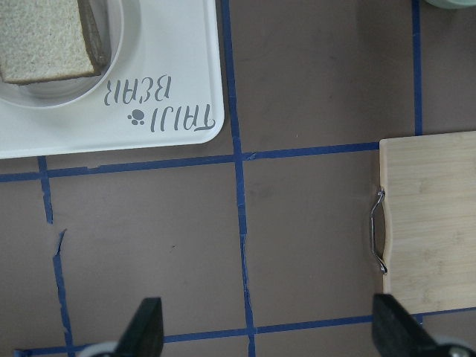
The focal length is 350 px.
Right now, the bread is 372 mm from the gripper tips.
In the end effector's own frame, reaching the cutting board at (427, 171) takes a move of 228 mm to the right, 35 mm up and 289 mm forward.
